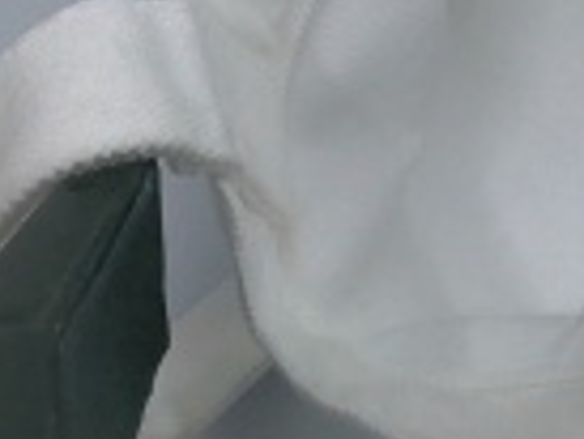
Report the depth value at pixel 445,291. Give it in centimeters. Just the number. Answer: 18.8
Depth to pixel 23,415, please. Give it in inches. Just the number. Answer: 2.8
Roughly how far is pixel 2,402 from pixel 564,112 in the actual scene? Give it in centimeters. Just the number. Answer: 15.9
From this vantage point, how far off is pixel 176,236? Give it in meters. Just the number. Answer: 0.207
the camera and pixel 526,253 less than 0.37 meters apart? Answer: Yes.
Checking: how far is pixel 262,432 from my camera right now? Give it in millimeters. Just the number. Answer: 187
